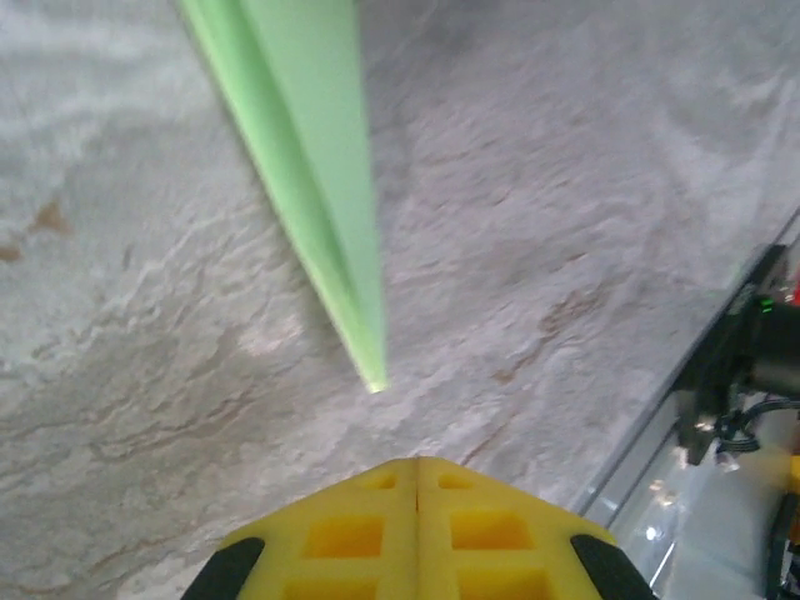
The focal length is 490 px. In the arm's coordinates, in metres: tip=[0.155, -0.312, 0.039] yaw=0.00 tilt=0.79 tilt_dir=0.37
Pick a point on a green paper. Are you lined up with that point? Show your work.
Green paper: at (284, 56)
Where the gripper would land, going straight down: (327, 435)
Gap right in the picture ≈ -0.008 m
Gap up in the picture ≈ 0.080 m
Picture right, in the arm's axes = (cos(yaw), sin(yaw)) = (cos(0.00), sin(0.00)) = (1.000, 0.000)
Picture up, in the arm's axes = (-sin(yaw), cos(yaw)) = (0.000, 1.000)
Move = gap right × picture right + gap up × picture up = -0.008 × (1.000, 0.000) + 0.080 × (0.000, 1.000) = (-0.008, 0.080) m
Goal = tip + move = (0.155, -0.312) + (-0.008, 0.080) = (0.147, -0.232) m
Length of the move = √((-0.008)² + 0.080²) = 0.080 m
Lined up (within 0.02 m)? 0.080 ≥ 0.02, so no
